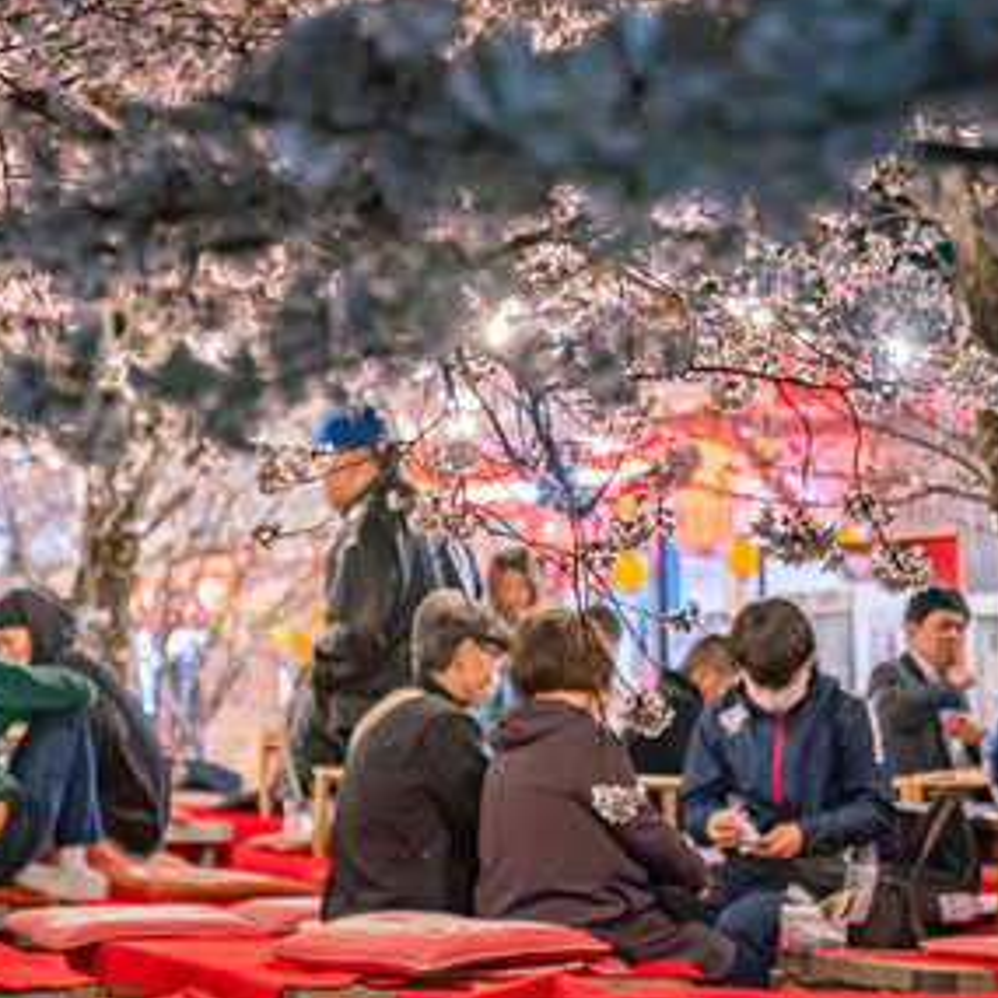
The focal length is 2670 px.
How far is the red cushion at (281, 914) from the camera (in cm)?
923.4
